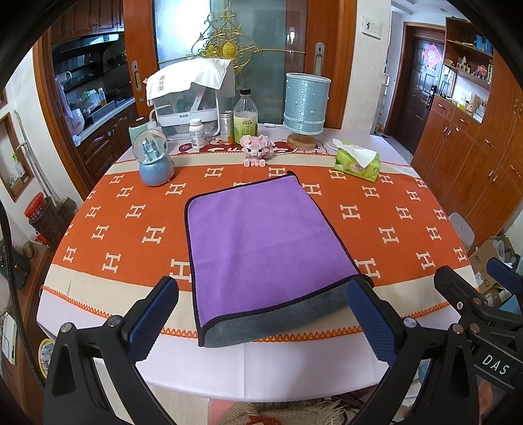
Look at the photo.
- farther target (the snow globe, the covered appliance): the covered appliance
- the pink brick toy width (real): 4 inches
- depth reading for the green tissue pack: 19 inches
